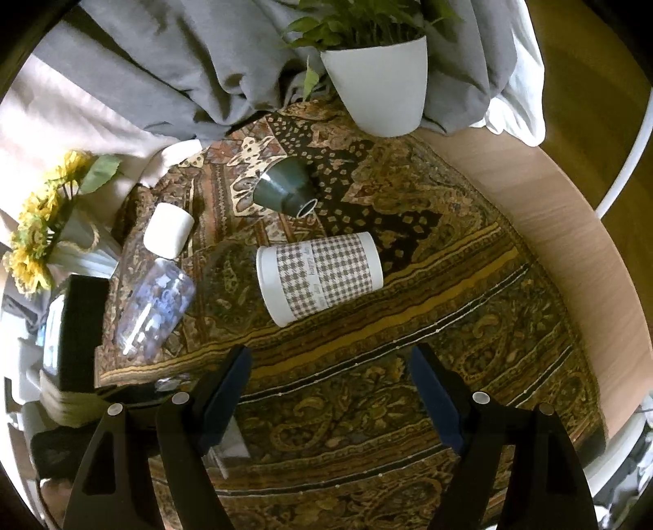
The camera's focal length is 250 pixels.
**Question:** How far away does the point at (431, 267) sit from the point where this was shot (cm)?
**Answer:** 22.1 cm

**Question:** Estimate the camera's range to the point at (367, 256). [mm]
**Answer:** 190 mm

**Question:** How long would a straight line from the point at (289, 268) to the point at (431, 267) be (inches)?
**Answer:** 5.1 in

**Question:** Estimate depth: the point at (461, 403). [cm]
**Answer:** 6.9 cm

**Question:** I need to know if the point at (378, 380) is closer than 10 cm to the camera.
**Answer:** no

